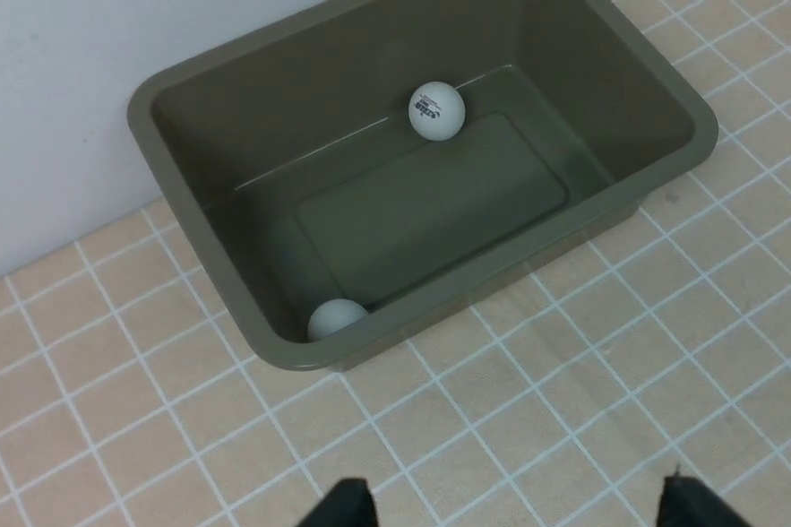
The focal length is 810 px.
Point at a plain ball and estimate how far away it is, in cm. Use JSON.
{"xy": [435, 101], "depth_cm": 56.4}
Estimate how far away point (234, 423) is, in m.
0.488
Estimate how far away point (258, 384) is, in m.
0.501
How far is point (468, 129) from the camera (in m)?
0.606
